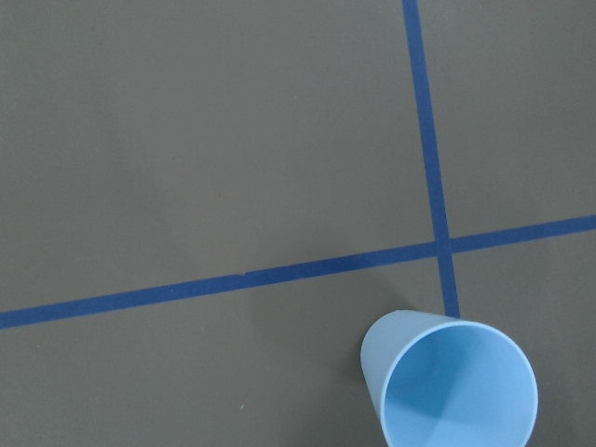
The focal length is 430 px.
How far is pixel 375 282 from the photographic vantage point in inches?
11.09

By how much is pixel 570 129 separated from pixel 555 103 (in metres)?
0.02

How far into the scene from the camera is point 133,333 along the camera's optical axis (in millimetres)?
266

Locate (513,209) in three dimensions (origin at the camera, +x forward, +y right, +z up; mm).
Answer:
(291, 145, 10)

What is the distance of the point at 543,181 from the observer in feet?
0.96

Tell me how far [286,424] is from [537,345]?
0.18 m

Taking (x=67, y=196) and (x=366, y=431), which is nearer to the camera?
(x=67, y=196)

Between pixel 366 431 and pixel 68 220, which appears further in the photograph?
pixel 366 431

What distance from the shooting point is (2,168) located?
0.848 feet

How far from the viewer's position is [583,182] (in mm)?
296

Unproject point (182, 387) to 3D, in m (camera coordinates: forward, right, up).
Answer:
(0.271, -0.072, -0.102)

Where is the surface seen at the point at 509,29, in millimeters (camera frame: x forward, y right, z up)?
(290, 143, 132)

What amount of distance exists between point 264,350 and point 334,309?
0.05 meters

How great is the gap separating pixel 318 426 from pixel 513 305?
153 mm

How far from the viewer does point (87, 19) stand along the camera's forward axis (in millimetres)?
262

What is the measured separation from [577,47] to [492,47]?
0.06 m

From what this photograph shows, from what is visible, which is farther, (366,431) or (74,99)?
(366,431)

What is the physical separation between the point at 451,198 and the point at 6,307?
0.29 metres

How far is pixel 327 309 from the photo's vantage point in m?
0.28

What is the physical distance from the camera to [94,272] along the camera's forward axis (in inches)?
10.39

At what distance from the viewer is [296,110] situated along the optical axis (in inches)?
10.82
